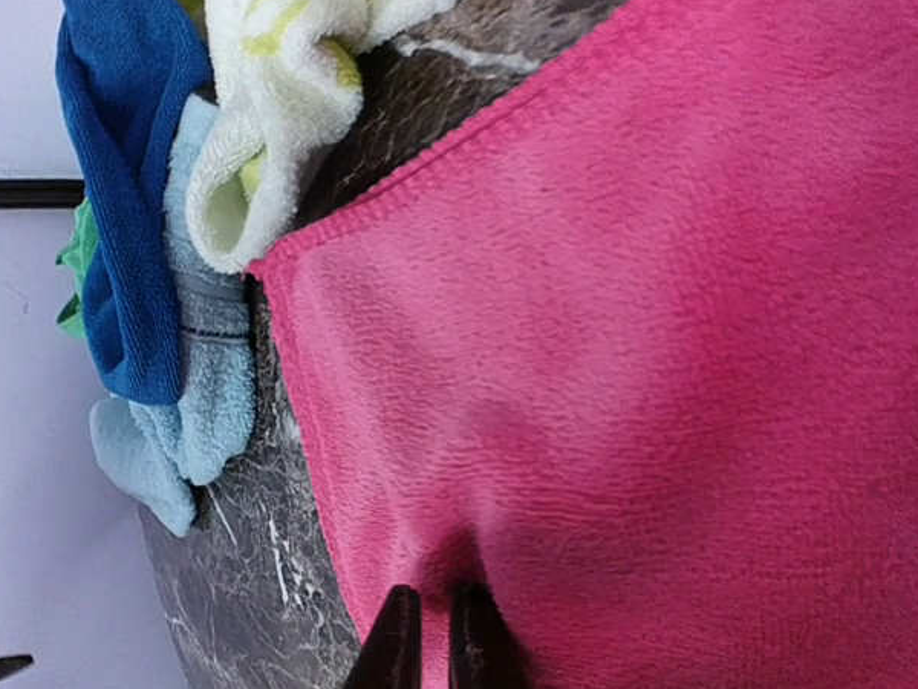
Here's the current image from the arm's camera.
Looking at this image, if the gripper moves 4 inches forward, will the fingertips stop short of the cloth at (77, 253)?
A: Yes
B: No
A

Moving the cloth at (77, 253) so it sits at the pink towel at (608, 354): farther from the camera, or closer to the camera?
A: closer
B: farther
A

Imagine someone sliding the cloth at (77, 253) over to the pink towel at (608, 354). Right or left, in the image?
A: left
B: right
B

